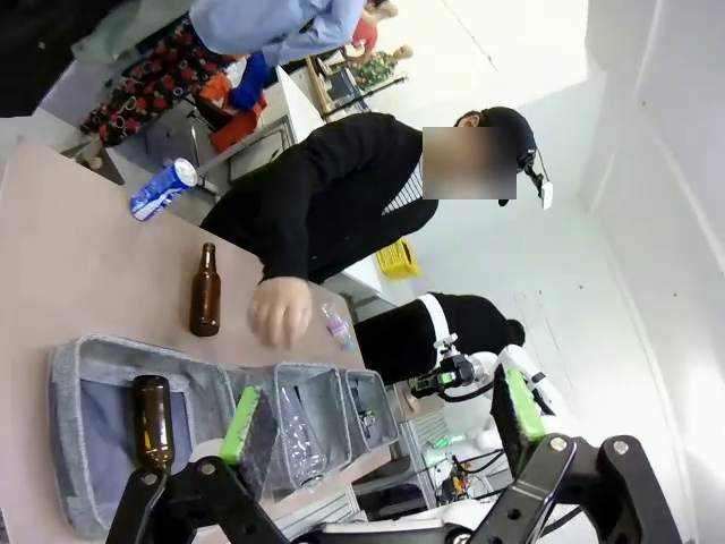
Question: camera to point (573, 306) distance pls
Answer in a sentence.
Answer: Relative to the camera, point (573, 306) sits at a depth of 3.25 m.

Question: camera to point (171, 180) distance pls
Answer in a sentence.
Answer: Relative to the camera, point (171, 180) sits at a depth of 0.60 m.

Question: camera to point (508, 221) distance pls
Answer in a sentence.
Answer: Relative to the camera, point (508, 221) sits at a depth of 3.57 m.

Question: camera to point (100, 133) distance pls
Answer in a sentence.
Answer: Relative to the camera, point (100, 133) sits at a depth of 1.35 m.

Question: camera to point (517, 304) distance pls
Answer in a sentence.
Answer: Relative to the camera, point (517, 304) sits at a depth of 3.47 m.

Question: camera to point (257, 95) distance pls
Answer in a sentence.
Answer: Relative to the camera, point (257, 95) sits at a depth of 2.12 m.

